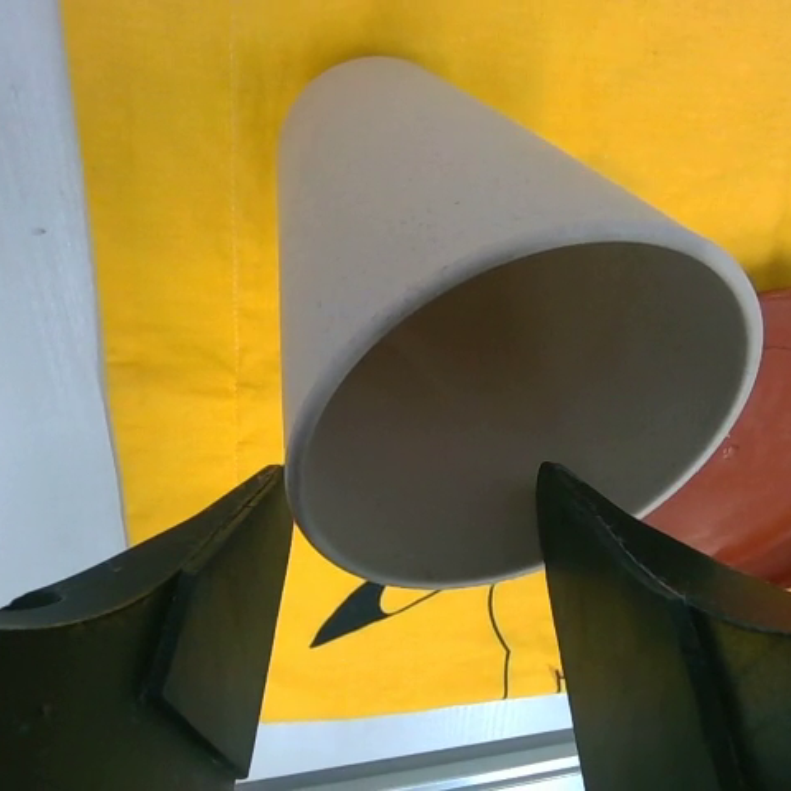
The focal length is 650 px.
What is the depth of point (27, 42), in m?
0.176
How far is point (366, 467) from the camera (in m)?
0.148
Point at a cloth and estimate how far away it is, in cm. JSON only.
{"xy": [765, 122], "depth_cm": 22.7}
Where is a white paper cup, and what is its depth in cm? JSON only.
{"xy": [496, 313], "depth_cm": 18.4}
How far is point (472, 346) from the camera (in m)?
0.186
